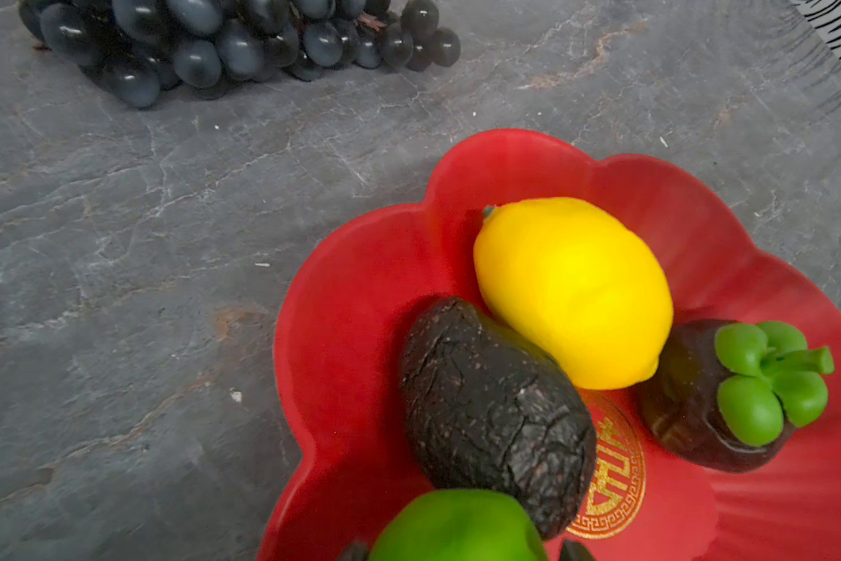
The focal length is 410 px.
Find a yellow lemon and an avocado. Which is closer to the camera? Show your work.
Yellow lemon: pixel (569, 276), depth ≈ 14.0 cm
Avocado: pixel (499, 429), depth ≈ 11.9 cm
Compare the depths: 11.9 < 14.0
Answer: avocado
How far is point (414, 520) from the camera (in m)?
0.086
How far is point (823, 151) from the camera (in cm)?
36.1
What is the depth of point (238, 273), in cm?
17.1
